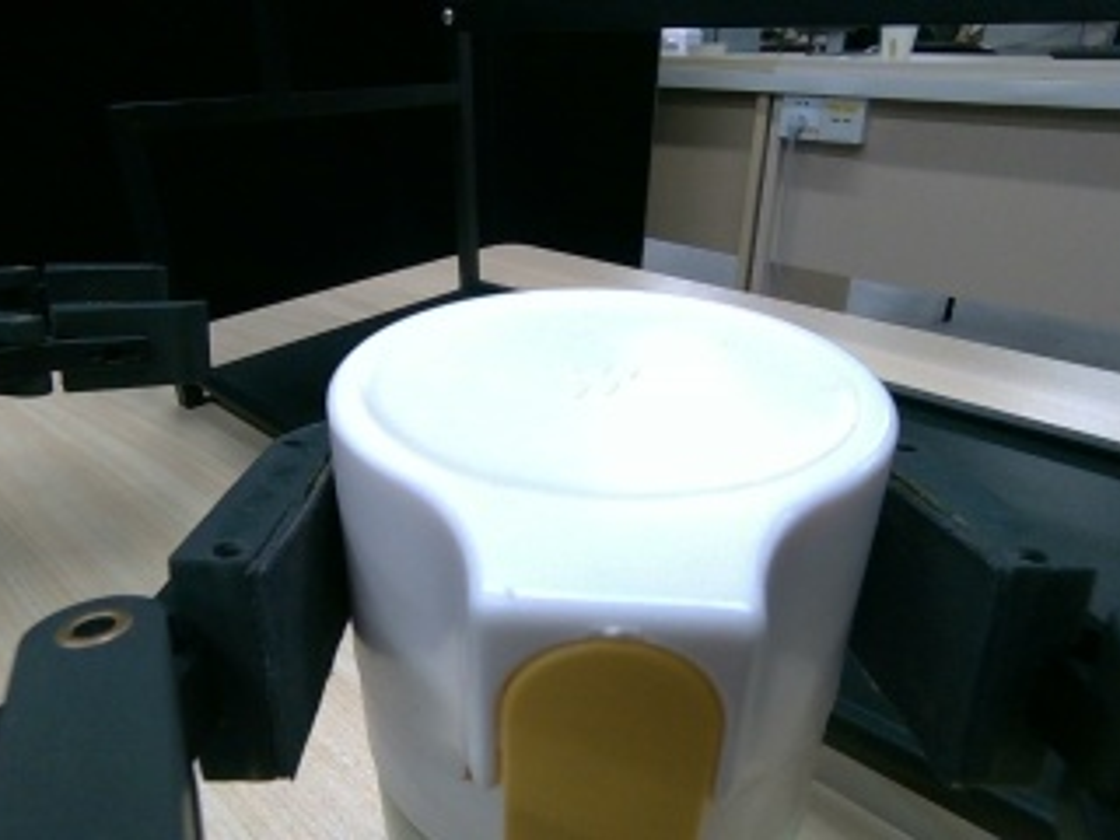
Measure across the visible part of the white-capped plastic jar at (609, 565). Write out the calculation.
Physical size ≈ 5.3 cm
Opposite edges: (351, 565), (862, 565)
Apparent size = 862 - 351 = 511 px
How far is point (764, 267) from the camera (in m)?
1.659
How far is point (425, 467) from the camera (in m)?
0.070
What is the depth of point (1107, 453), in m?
0.318
